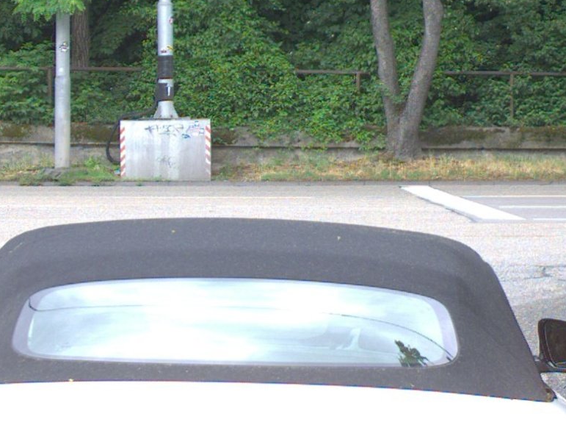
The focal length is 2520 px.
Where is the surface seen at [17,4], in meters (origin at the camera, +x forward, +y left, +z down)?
(42.75, 4.52, -3.52)

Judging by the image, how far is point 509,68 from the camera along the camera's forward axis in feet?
138

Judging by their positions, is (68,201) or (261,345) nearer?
(261,345)

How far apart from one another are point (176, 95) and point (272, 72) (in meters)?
1.63

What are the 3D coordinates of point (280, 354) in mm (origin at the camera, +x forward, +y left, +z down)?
(4731, 4, 265)

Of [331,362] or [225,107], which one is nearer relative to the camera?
[331,362]

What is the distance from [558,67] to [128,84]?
23.5ft

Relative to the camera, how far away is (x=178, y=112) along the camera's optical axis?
4128cm

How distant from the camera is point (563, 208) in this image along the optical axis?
32330mm

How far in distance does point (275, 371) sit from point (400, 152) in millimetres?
35460

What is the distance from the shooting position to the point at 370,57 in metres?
41.6

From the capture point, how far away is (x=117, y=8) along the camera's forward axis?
4407 cm

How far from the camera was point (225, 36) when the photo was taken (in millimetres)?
41155

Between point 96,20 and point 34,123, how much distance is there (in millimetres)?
2219

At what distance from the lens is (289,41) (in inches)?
1655

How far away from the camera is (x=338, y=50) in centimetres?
4249

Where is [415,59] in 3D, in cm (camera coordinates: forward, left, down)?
(4038, -212, -244)

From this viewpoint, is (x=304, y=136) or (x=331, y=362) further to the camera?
(x=304, y=136)

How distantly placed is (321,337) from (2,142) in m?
36.3

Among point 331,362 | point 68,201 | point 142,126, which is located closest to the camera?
point 331,362

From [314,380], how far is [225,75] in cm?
3593

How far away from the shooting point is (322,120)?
41022mm

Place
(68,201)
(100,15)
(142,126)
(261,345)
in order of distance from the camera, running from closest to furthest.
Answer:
(261,345), (68,201), (142,126), (100,15)
